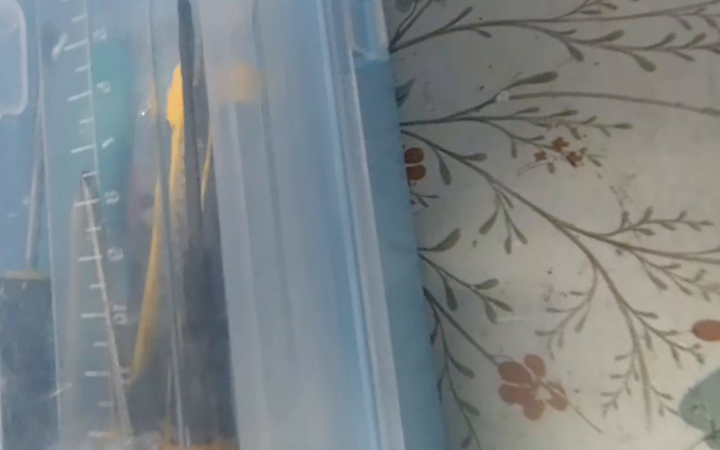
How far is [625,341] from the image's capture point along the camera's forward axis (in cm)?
19.8

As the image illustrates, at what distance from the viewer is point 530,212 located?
205mm

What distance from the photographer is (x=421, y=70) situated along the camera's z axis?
0.22 meters

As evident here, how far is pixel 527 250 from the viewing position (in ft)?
0.68

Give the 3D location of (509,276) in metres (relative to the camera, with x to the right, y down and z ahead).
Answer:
(0.045, 0.014, 0.208)

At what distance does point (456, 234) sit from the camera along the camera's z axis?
0.21 metres

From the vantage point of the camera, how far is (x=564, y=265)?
0.20 meters

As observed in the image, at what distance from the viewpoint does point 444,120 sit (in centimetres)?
21.4

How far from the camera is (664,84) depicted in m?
0.19

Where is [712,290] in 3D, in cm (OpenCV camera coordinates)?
(9.2, 1.5, 19.1)

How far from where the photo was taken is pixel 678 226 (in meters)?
0.19

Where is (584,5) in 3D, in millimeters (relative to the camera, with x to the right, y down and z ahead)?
(67, -65, 199)
